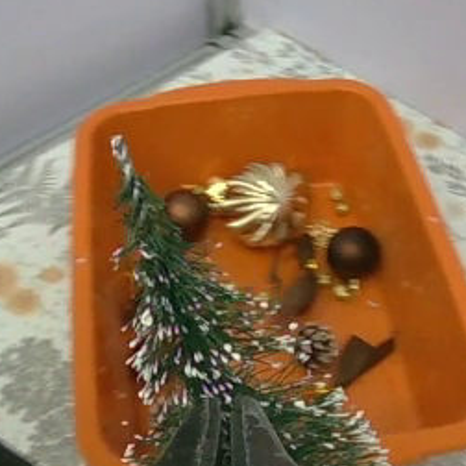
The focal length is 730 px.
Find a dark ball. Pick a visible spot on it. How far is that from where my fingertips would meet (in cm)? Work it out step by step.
Where the fingertips would meet: at (222, 418), depth ≈ 14.9 cm
Dark ball: at (354, 250), depth ≈ 62.4 cm
Ahead = object depth − fingertip depth = 62.4 − 14.9 = 47.5 cm
Right of the fingertips ≈ 10.8 cm
Down from the fingertips ≈ -8.3 cm
Total distance = √(ahead² + right² + down²) = √(47.5² + 10.8² + (-8.3)²) = 49.4 cm
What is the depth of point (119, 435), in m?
0.49
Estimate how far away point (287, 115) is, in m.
0.67
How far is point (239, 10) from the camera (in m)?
0.93
